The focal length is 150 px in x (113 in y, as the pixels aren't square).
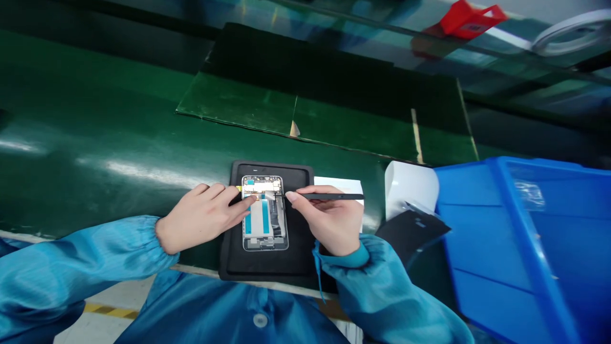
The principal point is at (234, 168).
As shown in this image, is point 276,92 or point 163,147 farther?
point 276,92

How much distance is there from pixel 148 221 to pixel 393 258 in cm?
33.9

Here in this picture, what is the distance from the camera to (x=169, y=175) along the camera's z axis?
11.09 inches

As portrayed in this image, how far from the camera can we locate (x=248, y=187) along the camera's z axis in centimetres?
27.2

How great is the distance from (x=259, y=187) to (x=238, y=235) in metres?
0.11

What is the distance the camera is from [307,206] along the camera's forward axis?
0.684 ft

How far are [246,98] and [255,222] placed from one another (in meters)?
0.34

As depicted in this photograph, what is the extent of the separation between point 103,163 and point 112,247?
0.668 feet

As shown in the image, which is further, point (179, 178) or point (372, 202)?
point (372, 202)

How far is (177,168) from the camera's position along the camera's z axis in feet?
0.94

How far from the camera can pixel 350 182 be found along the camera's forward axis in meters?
0.30

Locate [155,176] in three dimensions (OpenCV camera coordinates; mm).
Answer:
(-146, 19, 279)

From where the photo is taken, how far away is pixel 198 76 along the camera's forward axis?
0.34m

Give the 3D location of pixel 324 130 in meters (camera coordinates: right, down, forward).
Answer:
(0.196, -0.109, 0.332)

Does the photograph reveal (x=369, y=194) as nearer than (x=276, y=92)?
Yes

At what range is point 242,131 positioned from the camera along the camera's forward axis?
31.7 centimetres

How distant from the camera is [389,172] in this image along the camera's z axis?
321mm

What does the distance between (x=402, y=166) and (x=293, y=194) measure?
29.4cm

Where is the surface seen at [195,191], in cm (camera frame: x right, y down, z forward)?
(-5.7, 4.4, 22.1)

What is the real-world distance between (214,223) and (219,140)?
0.665ft

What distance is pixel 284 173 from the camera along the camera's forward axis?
292mm

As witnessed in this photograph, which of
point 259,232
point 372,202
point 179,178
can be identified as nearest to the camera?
point 259,232

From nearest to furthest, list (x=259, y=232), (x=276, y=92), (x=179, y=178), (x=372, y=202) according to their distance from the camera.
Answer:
(x=259, y=232), (x=179, y=178), (x=372, y=202), (x=276, y=92)
